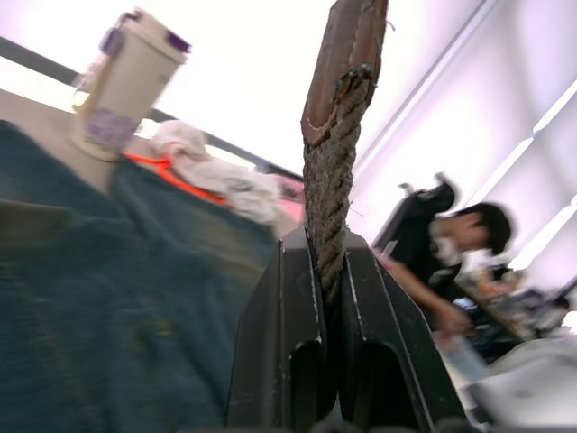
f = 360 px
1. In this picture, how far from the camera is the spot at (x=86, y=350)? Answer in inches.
Approximately 8.7 in
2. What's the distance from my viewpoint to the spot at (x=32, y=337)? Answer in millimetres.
Approximately 209 mm
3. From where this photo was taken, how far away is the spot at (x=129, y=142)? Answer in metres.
Approximately 0.473 m
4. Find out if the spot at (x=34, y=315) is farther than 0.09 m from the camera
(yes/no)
Yes
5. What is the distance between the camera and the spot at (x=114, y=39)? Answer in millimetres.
Approximately 405 mm
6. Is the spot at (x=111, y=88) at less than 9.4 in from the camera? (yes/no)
No
